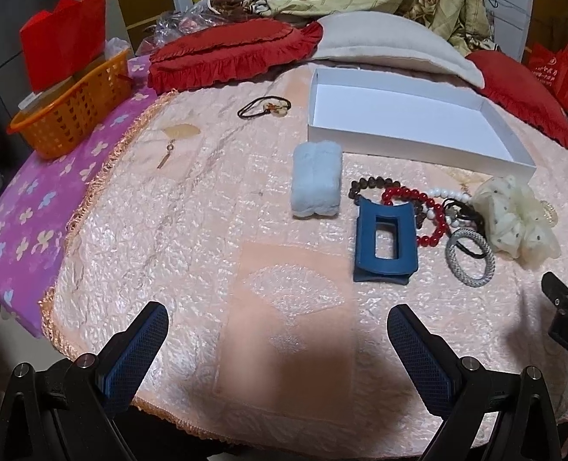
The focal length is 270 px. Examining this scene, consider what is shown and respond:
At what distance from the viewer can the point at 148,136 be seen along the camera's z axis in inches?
14.14

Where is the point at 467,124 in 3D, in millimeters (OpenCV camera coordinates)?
(308, -178, 341)

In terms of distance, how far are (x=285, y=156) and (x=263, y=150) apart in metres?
0.028

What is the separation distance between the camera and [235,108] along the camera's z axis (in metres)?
0.378

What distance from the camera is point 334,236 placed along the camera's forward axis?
0.755 feet

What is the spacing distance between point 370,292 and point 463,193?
0.575ft

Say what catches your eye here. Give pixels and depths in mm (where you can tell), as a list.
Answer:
- silver bangle (470, 259)
- tasselled pin (171, 147): 331 mm
- pale blue fluffy clip (317, 180): 223 mm
- cream dotted scrunchie (513, 218)
- empty white box (406, 115): 348 mm
- orange basket (74, 104): 340 mm

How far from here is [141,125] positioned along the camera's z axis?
0.389 m

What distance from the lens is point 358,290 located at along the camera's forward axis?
0.199 m

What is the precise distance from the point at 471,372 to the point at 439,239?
187mm

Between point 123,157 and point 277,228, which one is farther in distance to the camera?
point 123,157

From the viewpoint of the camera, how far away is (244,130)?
0.334m

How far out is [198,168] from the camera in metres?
0.296

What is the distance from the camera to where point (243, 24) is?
18.62 inches

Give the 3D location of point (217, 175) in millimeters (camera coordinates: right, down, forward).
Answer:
(-73, -61, 285)

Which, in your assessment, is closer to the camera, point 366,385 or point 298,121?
point 366,385

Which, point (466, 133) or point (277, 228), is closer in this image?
point (277, 228)

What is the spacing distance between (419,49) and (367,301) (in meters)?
0.527
